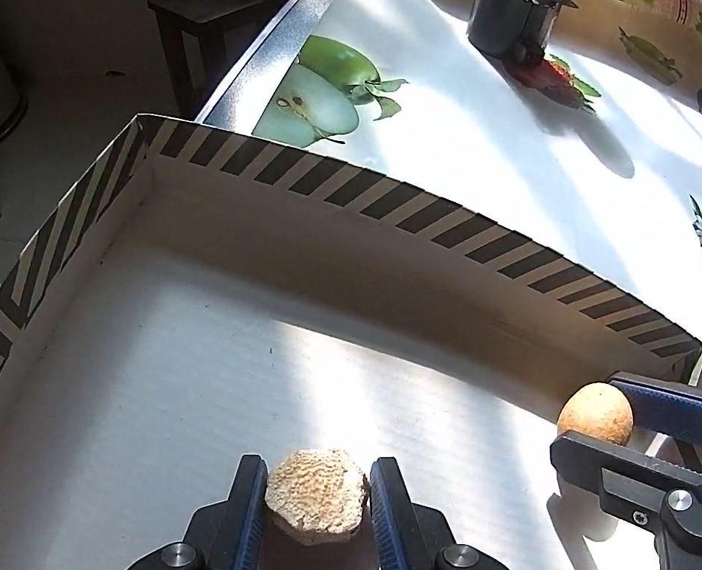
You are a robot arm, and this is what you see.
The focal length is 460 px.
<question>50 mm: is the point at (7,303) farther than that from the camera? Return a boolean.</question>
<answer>true</answer>
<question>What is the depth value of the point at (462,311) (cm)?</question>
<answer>15.8 cm</answer>
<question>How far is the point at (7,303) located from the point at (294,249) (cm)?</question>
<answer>9.6 cm</answer>
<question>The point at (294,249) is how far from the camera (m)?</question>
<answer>0.159 m</answer>
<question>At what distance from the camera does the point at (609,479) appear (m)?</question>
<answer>0.104 m</answer>
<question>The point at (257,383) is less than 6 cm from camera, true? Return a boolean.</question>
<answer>false</answer>
